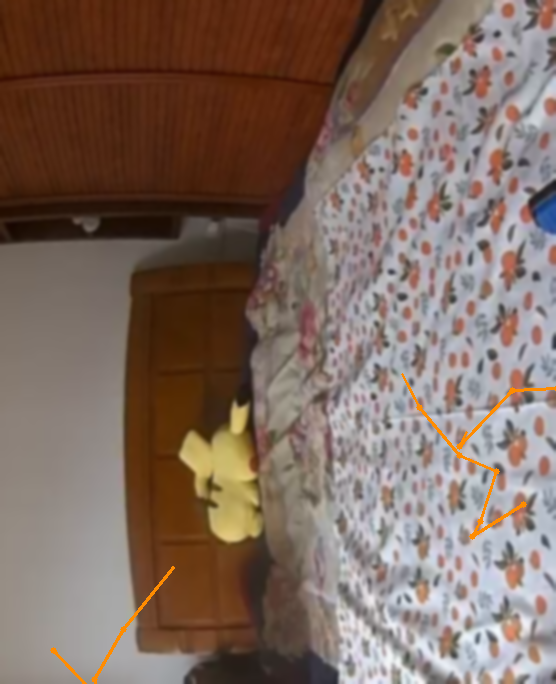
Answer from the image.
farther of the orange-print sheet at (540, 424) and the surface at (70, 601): The surface at (70, 601)
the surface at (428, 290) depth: 0.86 m
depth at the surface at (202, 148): 1.67 m
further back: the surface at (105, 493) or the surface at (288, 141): The surface at (105, 493)
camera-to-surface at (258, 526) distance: 1.91 m
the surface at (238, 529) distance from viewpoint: 1.93 m
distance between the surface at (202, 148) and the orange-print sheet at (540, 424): 1.39 m
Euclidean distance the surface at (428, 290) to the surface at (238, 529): 1.33 m
